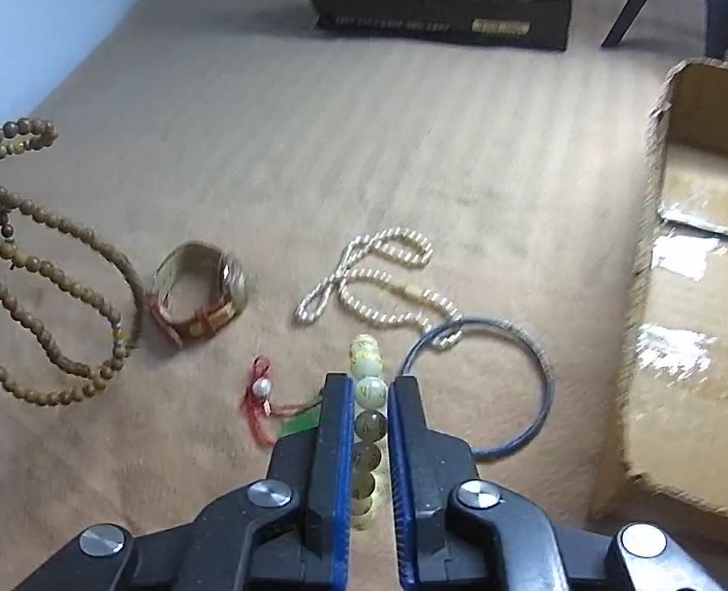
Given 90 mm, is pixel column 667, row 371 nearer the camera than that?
No.

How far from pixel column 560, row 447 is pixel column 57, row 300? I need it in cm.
31.5 cm.

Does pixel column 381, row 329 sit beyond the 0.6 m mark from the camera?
No.

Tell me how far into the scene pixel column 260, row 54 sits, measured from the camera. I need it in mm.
458 mm.

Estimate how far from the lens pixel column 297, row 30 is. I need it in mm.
476 mm.

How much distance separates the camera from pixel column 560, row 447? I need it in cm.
21.9 cm.

